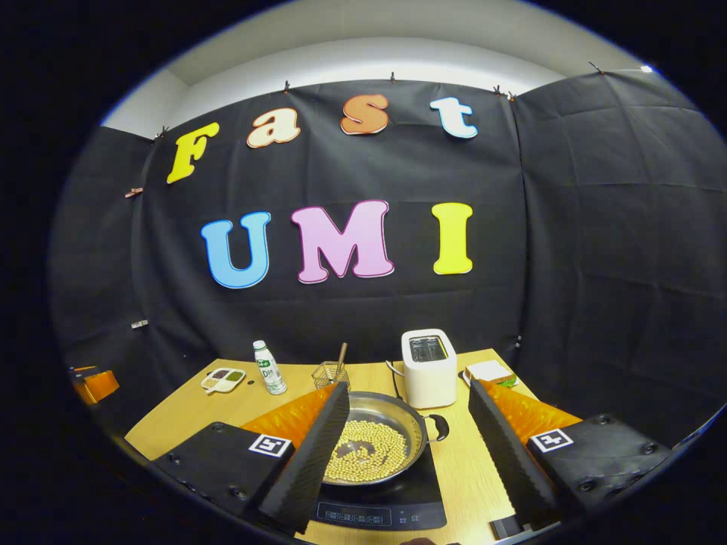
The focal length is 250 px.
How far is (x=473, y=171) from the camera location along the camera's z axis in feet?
2.783

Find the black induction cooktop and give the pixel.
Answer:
(404,506)

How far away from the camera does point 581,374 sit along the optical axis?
561 mm

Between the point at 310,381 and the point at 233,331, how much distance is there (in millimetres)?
450

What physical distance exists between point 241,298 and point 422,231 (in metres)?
0.780

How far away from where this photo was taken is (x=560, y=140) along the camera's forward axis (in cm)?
60.1

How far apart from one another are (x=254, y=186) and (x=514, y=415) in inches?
41.43

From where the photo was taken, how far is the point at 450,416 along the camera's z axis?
18.02 inches

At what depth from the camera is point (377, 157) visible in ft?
2.802

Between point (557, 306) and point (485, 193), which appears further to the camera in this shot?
point (485, 193)

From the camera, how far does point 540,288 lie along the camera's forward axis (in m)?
0.808

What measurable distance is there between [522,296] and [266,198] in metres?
1.162

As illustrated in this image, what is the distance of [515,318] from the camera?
2.983ft

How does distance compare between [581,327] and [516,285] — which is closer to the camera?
[581,327]

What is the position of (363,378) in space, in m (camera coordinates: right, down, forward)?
(-0.011, 0.389, 0.725)

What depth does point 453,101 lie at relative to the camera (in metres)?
0.841

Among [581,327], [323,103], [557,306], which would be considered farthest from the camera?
[323,103]

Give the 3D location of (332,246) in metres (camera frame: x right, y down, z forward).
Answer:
(-0.114, -0.108, 0.888)
